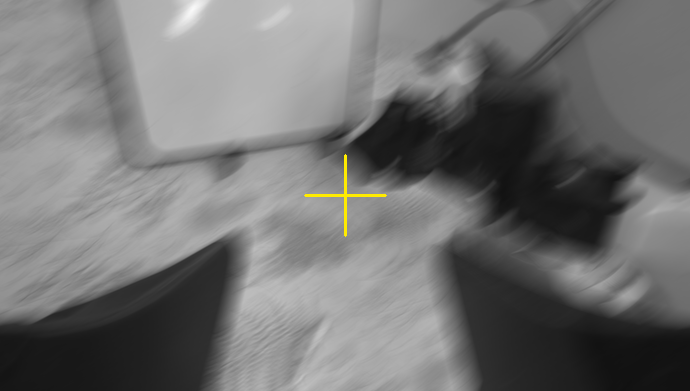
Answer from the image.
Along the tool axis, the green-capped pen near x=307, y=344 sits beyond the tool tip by 1.6 inches.
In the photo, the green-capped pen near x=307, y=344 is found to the left of the gripper.
